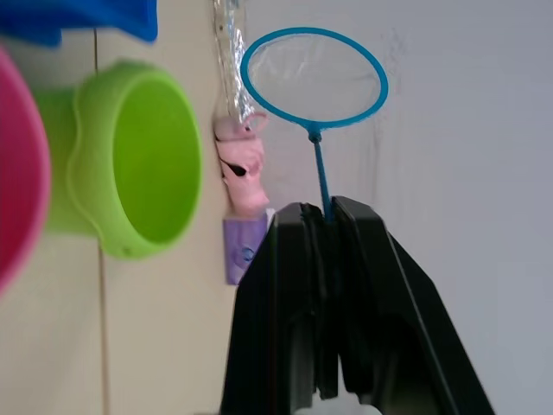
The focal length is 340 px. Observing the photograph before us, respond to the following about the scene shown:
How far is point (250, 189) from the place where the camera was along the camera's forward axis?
517 millimetres

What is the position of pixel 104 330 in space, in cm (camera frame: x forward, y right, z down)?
(25.0, -12.8, 9.4)

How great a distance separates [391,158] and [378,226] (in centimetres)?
58.2

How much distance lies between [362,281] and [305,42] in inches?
5.84

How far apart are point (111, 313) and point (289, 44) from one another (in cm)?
22.8

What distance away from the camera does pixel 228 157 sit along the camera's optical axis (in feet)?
1.607

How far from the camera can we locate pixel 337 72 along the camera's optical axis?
0.621ft

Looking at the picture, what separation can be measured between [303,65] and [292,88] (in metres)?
0.013

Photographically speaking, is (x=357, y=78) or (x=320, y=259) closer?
(x=320, y=259)

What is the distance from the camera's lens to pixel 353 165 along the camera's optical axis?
0.629 meters

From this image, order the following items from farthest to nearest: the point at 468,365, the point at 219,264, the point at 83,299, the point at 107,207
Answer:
the point at 219,264, the point at 83,299, the point at 107,207, the point at 468,365

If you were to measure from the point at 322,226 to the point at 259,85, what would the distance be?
0.127 metres

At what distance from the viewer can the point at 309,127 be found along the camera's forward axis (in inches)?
6.80

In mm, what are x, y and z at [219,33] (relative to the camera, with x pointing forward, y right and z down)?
(494, -83, -252)

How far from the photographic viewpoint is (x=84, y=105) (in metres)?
0.139

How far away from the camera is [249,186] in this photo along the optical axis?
51.5cm

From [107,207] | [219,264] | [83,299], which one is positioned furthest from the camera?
[219,264]

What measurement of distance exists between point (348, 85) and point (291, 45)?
0.039 metres

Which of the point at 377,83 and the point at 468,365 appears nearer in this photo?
the point at 468,365

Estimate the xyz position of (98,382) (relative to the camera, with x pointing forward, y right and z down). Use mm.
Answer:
(242, -129, 129)

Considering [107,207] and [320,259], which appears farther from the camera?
[107,207]

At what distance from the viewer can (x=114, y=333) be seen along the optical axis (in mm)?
260

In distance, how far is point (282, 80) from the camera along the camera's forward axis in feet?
0.589
